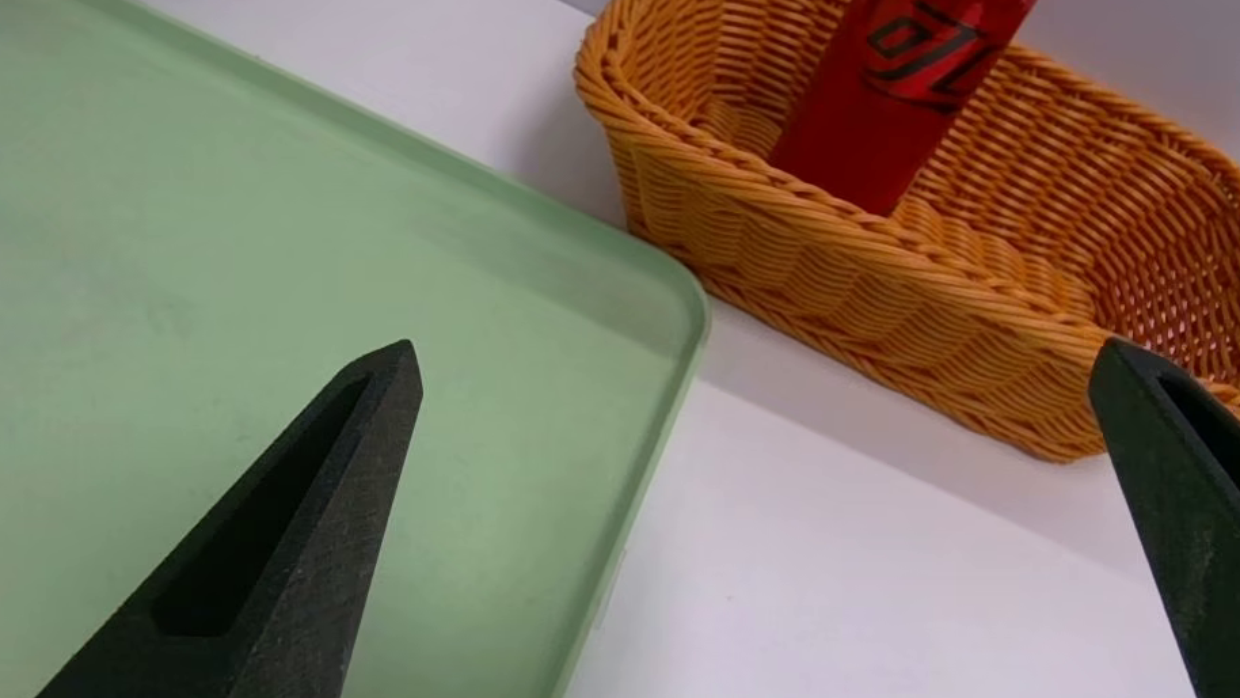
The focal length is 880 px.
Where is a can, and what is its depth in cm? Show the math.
Pixel: (906, 61)
Opposite edges: (845, 13), (980, 86)
Span in pixels = sqrt((980 - 845)^2 + (86 - 13)^2) = 153 px
Real span: about 5.4 cm
Depth = focal length * real span / span in pixels = 880 * 5.4 / 153 = 31.1 cm
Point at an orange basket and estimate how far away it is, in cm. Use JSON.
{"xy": [886, 291], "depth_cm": 32.2}
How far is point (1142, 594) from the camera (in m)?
0.36
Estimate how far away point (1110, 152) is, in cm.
42.6
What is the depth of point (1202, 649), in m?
0.09
